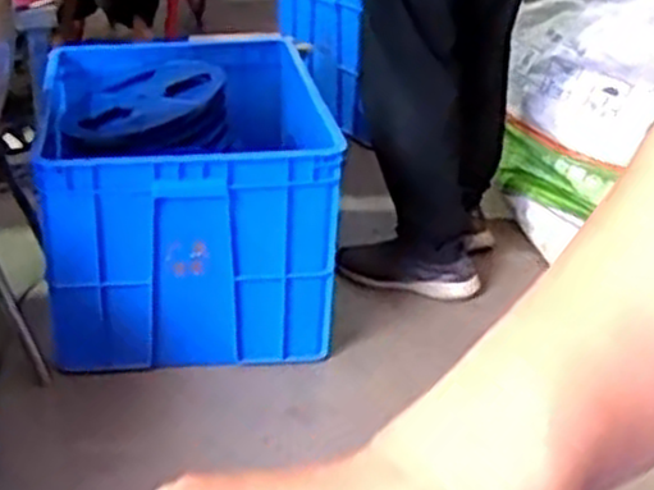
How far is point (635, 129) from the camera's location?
1.905 metres

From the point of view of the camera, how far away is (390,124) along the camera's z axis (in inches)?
62.46

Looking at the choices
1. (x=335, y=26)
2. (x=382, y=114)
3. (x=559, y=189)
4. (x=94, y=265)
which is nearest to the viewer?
(x=94, y=265)

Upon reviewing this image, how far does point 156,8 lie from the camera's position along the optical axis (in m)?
2.731

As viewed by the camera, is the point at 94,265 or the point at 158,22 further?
the point at 158,22

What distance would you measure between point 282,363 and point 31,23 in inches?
33.04

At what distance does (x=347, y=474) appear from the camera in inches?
10.92

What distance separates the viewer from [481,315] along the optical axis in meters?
1.783

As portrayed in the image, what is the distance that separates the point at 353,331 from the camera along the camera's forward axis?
160.8 centimetres

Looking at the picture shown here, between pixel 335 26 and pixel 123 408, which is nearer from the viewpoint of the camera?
pixel 123 408

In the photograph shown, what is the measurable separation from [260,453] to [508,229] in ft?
2.481

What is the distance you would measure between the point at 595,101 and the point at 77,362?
1097 mm

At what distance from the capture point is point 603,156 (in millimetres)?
1901

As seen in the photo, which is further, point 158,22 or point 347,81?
point 158,22

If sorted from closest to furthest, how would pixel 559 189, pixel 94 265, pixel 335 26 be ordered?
1. pixel 94 265
2. pixel 559 189
3. pixel 335 26

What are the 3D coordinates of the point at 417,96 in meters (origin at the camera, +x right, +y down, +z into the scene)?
(0.145, -0.243, 1.584)

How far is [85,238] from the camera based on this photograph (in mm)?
1385

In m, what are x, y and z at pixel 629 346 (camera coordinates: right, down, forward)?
(0.084, 0.028, 0.288)

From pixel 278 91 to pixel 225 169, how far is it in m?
0.440

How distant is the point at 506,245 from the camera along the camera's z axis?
6.241 ft

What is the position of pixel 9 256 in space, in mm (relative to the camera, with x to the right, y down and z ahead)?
(-621, 24, 1806)

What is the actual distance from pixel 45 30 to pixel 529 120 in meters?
0.973

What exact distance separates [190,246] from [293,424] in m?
0.306
